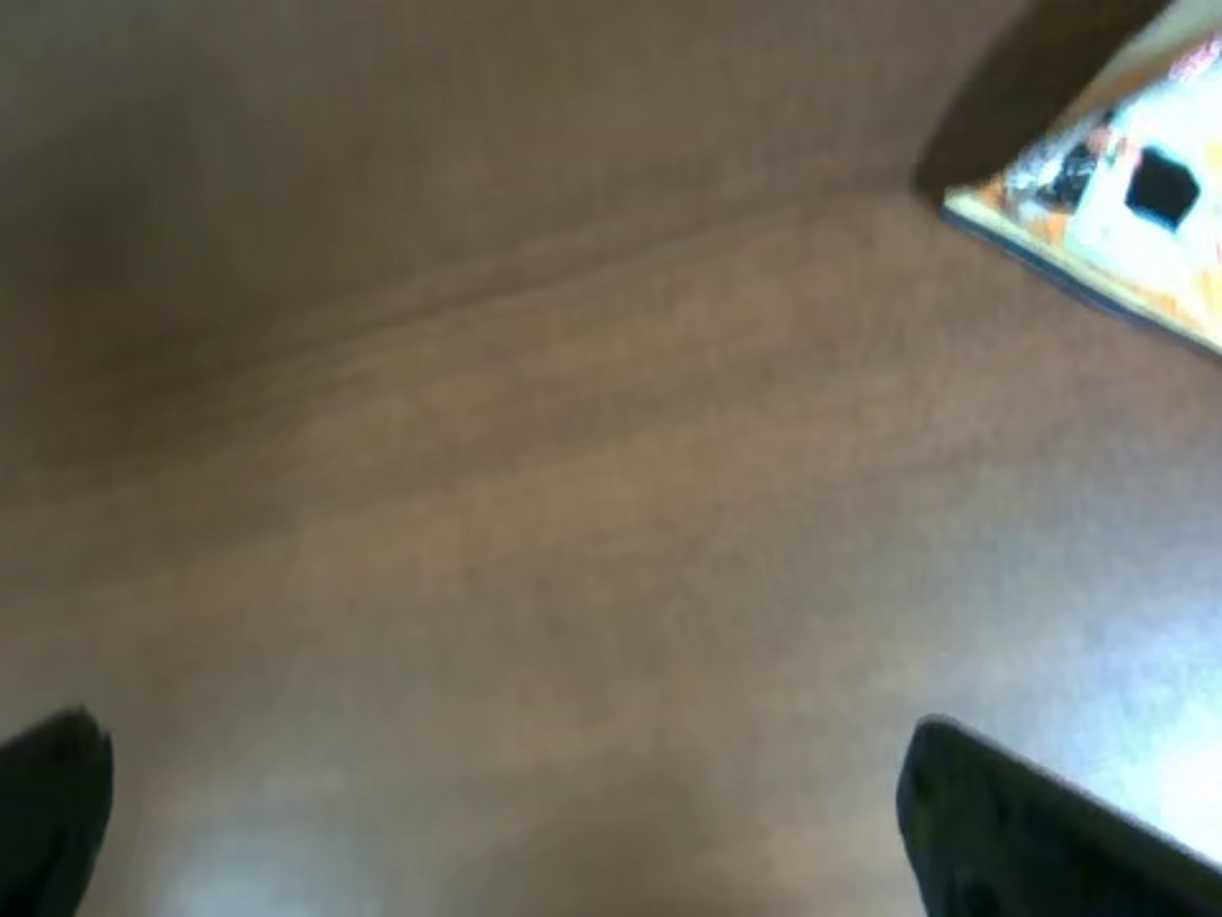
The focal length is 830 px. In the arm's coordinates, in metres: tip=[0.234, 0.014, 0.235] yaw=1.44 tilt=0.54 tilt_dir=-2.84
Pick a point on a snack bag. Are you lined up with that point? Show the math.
Snack bag: pixel (1157, 205)
Where the gripper would land: (649, 576)
Error right in the image ≈ 0.164 m
Error up in the image ≈ 0.125 m
Image right, in the arm's axes = (cos(yaw), sin(yaw)) = (cos(1.44), sin(1.44)) = (0.130, 0.991)
Image up, in the arm's axes = (-sin(yaw), cos(yaw)) = (-0.991, 0.130)
Move = error right × image right + error up × image up = 0.164 × (0.130, 0.991) + 0.125 × (-0.991, 0.130) = (-0.103, 0.179) m
Target = tip + move = (0.234, 0.014) + (-0.103, 0.179) = (0.131, 0.193) m
Length of the move = √((-0.103)² + 0.179²) = 0.207 m
Lined up (within 0.02 m)? 0.207 ≥ 0.02, so no
